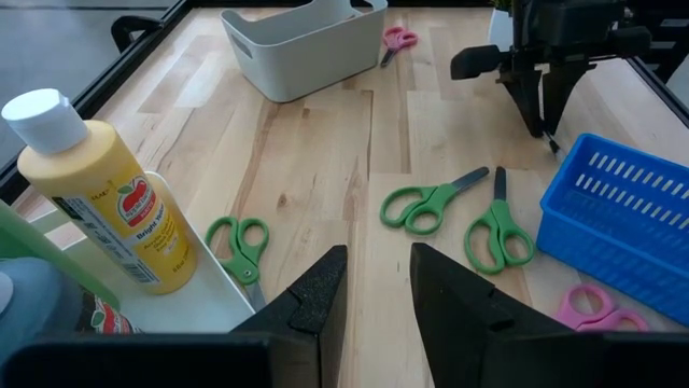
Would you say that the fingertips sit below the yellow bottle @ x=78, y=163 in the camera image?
yes
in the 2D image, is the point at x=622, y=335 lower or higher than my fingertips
lower
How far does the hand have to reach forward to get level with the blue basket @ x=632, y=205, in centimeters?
19.2 centimeters
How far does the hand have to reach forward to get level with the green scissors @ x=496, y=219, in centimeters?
19.1 centimeters
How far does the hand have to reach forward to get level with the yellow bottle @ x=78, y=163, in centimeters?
7.7 centimeters
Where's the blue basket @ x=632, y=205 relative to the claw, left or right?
right
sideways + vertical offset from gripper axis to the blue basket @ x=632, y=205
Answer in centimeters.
right: 24.4 centimeters, down: 5.7 centimeters
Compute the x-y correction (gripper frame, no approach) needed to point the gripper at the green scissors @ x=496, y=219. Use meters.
right: 0.124 meters, down: 0.070 meters
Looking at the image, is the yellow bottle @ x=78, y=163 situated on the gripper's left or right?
left
